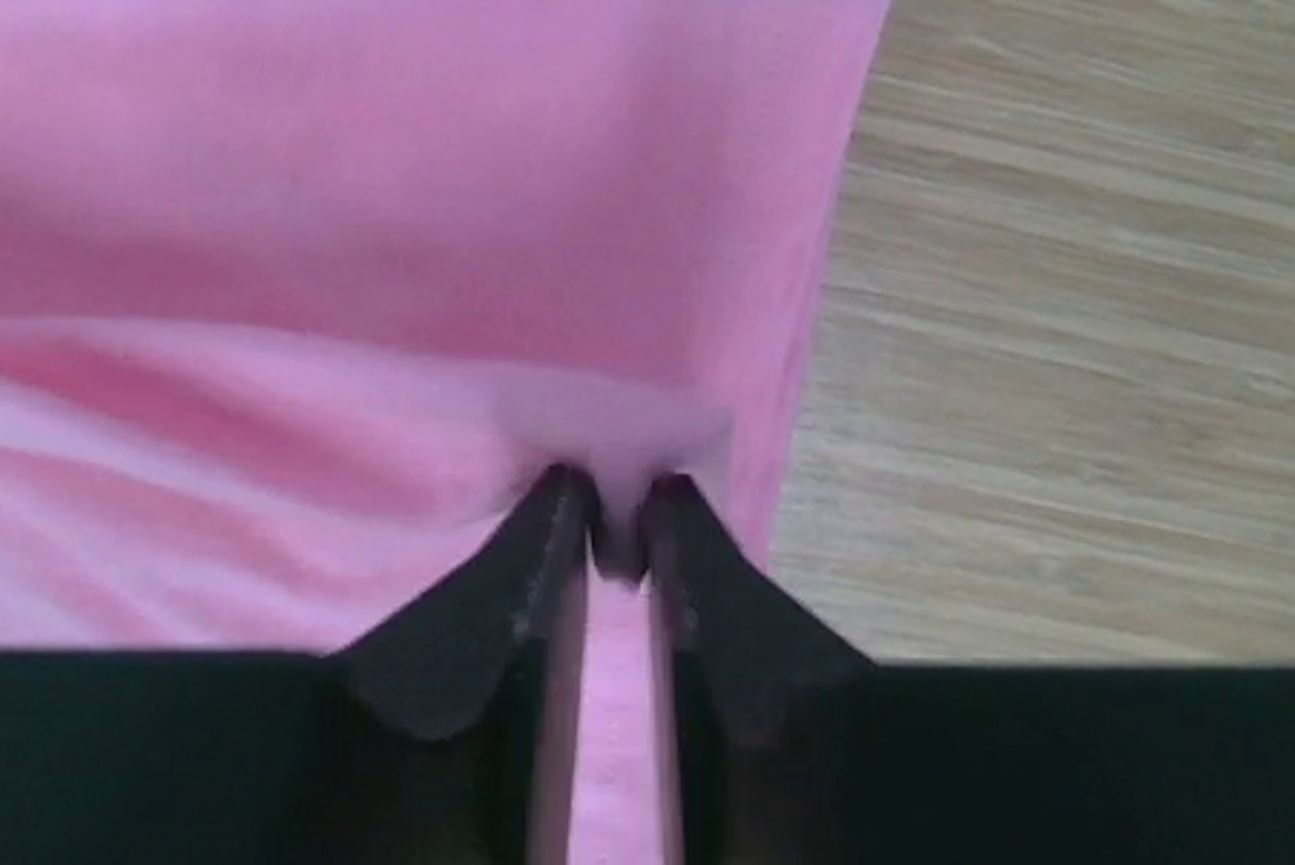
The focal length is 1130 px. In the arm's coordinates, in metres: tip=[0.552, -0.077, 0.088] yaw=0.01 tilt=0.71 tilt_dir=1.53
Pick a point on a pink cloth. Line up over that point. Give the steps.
Pink cloth: at (205, 199)
Where the gripper would land: (612, 492)
Gap right in the picture: about -0.072 m
Gap up in the picture: about 0.036 m
Picture right, in the arm's axes = (cos(yaw), sin(yaw)) = (cos(0.01), sin(0.01)) = (1.000, 0.010)
Picture up, in the arm's axes = (-sin(yaw), cos(yaw)) = (-0.010, 1.000)
Move = gap right * picture right + gap up * picture up = -0.072 * (1.000, 0.010) + 0.036 * (-0.010, 1.000) = (-0.072, 0.035) m
Goal = tip + move = (0.552, -0.077) + (-0.072, 0.035) = (0.480, -0.042) m
Distance to move = sqrt((-0.072)^2 + 0.035^2) = 0.080 m
Already lined up (within 0.02 m)? 0.080 >= 0.02, so no
